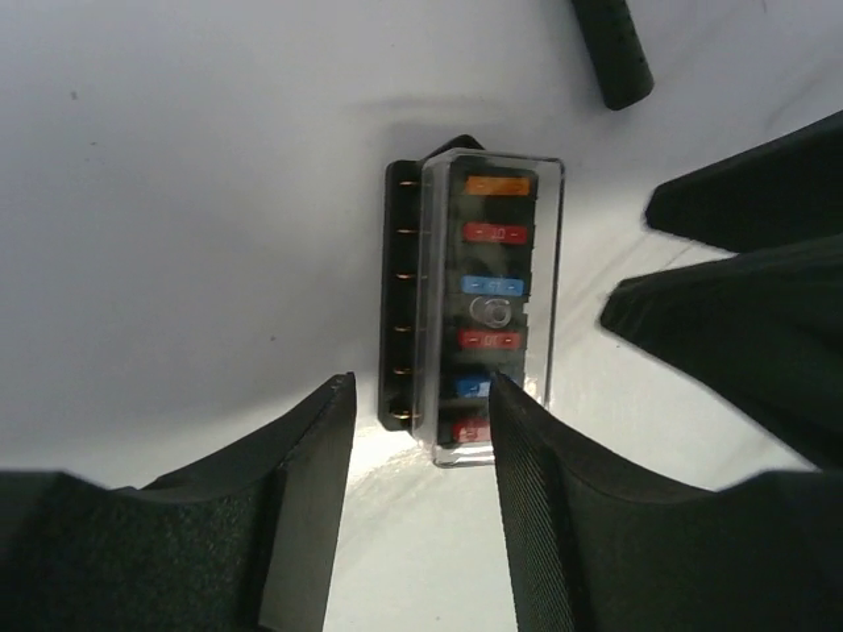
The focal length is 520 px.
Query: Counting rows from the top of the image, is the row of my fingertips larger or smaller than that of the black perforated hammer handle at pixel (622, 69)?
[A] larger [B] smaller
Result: A
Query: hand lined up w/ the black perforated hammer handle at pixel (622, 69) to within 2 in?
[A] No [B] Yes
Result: A
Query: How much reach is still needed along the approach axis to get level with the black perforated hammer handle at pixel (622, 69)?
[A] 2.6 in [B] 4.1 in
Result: B
